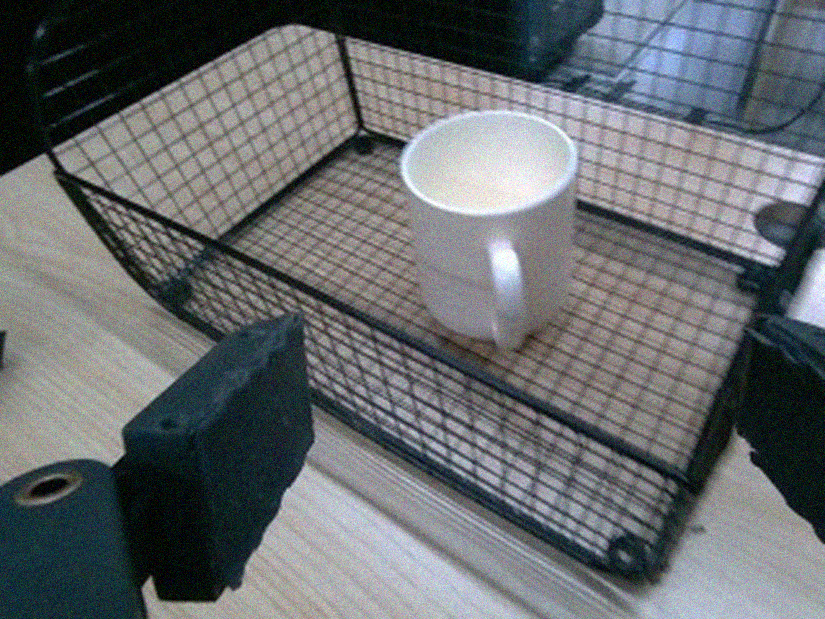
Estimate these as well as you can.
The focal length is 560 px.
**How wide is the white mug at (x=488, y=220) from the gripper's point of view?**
7.3 cm

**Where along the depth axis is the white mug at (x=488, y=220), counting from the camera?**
23.3 cm

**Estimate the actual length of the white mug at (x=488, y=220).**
11.6 cm

